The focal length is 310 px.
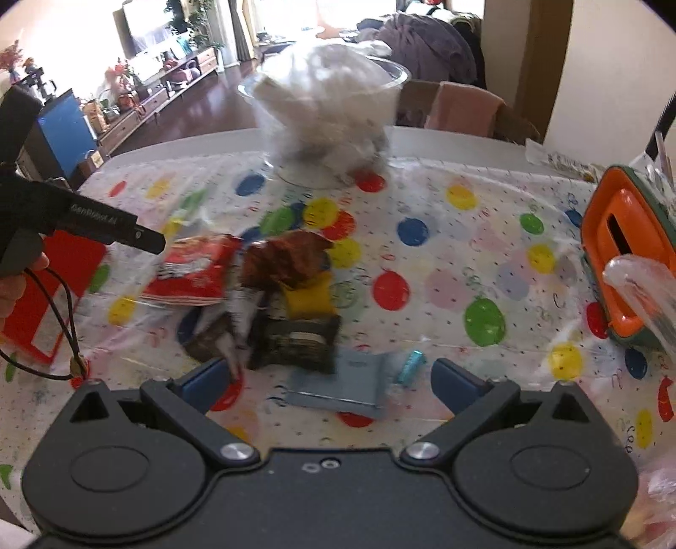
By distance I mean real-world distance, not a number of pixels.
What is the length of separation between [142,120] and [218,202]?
9.363 ft

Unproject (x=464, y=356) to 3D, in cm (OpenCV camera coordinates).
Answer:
(12.2, 6.2, 26.7)

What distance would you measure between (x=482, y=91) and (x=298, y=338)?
0.68m

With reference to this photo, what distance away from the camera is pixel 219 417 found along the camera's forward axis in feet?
0.82

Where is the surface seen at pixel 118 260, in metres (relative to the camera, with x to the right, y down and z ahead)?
(-0.308, -0.039, 0.382)

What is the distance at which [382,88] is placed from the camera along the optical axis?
0.32m

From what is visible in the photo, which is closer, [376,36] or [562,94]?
[562,94]

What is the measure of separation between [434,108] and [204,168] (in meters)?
0.54

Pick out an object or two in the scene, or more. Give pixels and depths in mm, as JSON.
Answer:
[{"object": "dark packet", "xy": [296, 342], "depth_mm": 256}]

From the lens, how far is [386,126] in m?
0.38

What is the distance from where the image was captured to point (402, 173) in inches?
16.93

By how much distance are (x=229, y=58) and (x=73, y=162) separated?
308.2 centimetres

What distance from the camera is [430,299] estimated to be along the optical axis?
0.31 meters

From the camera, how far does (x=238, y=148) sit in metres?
0.52

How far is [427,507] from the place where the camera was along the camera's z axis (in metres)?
0.04

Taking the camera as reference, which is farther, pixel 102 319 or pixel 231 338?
pixel 102 319

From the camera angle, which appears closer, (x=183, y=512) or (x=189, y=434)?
(x=183, y=512)

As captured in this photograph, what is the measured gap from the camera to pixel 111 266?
0.38 metres
